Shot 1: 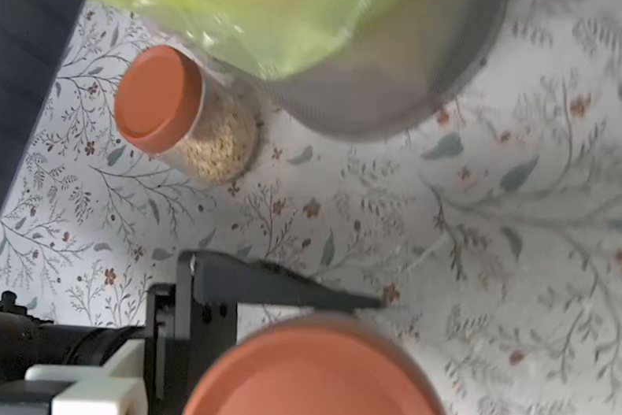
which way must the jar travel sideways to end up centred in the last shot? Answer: Right
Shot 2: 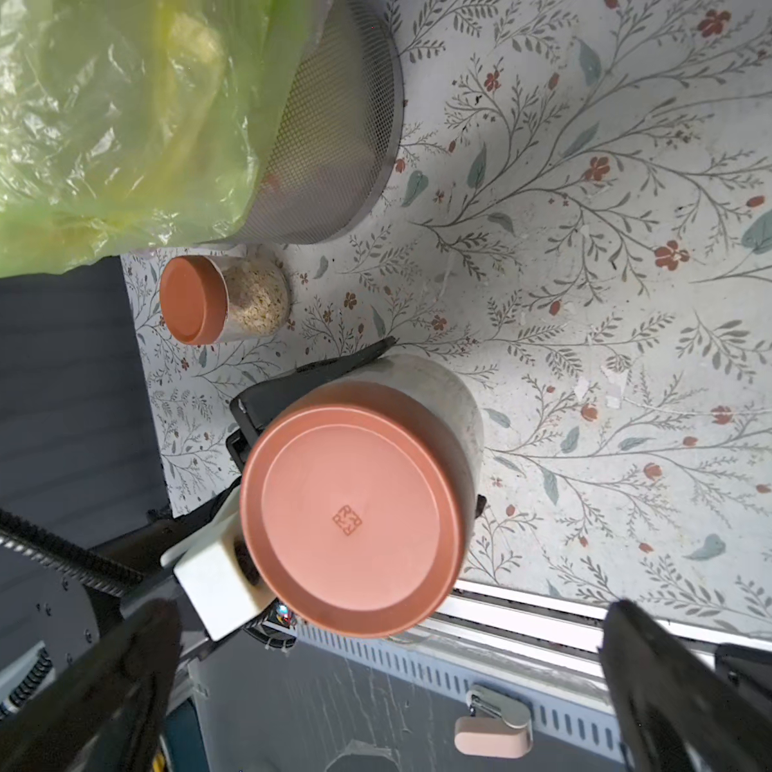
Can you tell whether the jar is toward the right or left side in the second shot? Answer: Left
